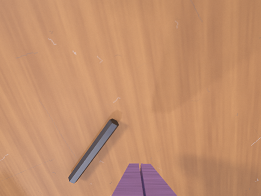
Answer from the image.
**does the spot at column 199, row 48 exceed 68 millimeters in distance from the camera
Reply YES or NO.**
YES

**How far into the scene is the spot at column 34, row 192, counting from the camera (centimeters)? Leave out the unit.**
14

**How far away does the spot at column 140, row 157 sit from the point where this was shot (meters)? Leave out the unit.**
0.13

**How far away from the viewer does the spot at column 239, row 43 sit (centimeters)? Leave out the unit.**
10

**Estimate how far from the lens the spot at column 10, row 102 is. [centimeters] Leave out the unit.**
11

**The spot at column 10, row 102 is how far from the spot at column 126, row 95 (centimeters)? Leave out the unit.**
6

